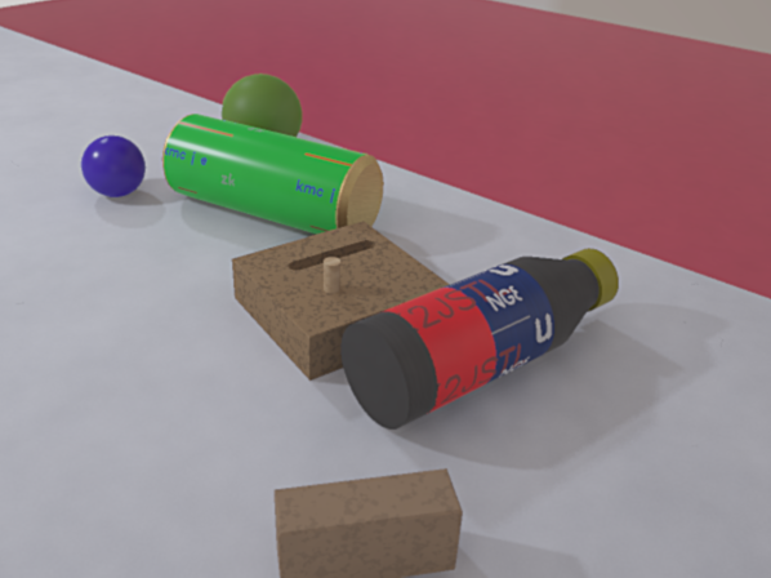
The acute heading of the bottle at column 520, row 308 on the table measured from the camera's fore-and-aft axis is 51 degrees.
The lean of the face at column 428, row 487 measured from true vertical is 90 degrees.
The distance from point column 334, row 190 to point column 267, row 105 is 13.3 cm.
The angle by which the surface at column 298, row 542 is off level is 90 degrees.
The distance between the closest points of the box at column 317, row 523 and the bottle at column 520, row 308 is 3.9 cm.
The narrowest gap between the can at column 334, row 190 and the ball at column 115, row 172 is 1.6 cm.
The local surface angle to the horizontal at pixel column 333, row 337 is 89 degrees.
